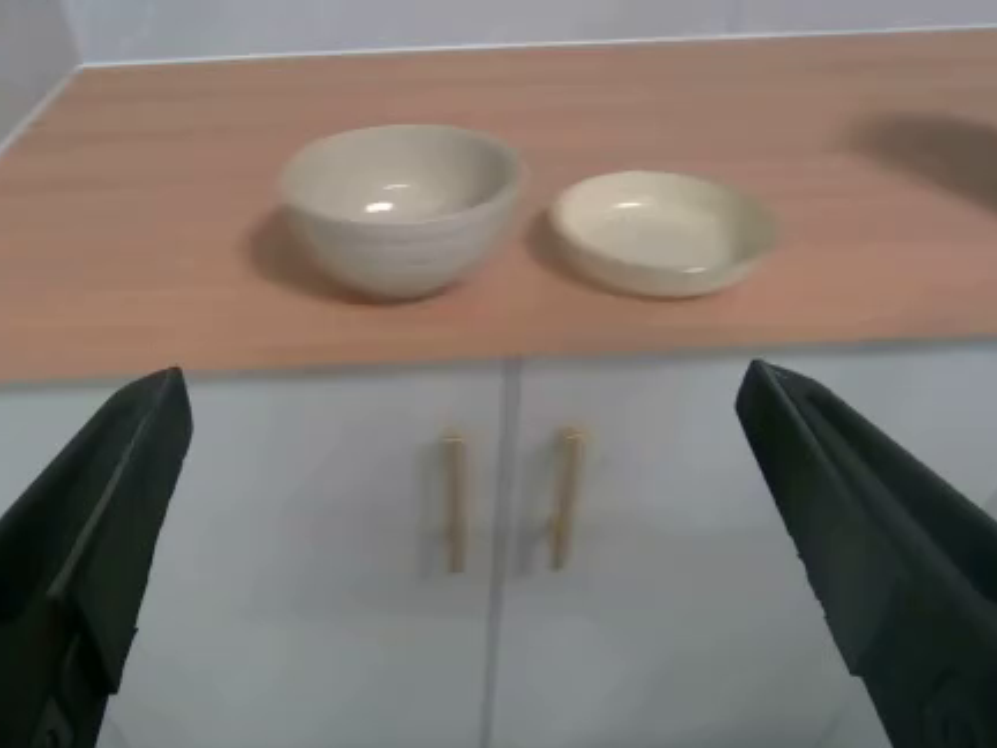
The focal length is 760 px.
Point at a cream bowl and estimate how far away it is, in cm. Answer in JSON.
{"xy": [402, 188], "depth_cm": 50.6}
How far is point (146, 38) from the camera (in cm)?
80.3
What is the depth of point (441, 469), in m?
0.513
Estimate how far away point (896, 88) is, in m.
0.719
